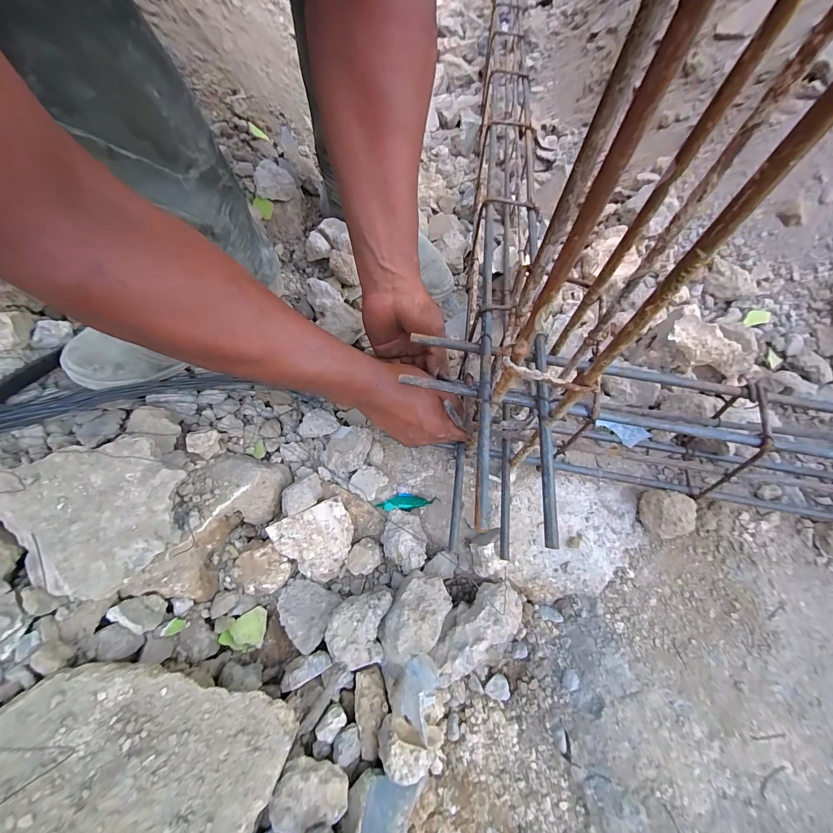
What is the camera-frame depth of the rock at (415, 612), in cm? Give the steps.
Edge pixels: (435, 576), (397, 664)
Real span across the view: about 8.8 cm
Span in pixels = sqrt((435 - 397)^2 + (664 - 576)^2) = 96 px
Focal length: about 350 px
Depth = focal length * real span / span in pixels = 350 * 8.8 / 96 = 32.1 cm
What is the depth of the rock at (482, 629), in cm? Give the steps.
Edge pixels: (514, 589), (440, 687)
Real span across the view: about 11.7 cm
Span in pixels = sqrt((514 - 440)^2 + (687 - 589)^2) = 123 px
Depth = focal length * real span / span in pixels = 350 * 11.7 / 123 = 33.3 cm
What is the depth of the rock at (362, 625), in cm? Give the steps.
Edge pixels: (358, 595), (358, 669)
Real span across the view: about 7.0 cm
Span in pixels = 669 - 595 = 74 px
Depth = focal length * real span / span in pixels = 350 * 7.0 / 74 = 33.1 cm
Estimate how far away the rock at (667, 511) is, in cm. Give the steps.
Edge pixels: (638, 514), (697, 514)
Real span across the view: about 6.7 cm
Span in pixels = 697 - 638 = 59 px
Depth = focal length * real span / span in pixels = 350 * 6.7 / 59 = 39.7 cm
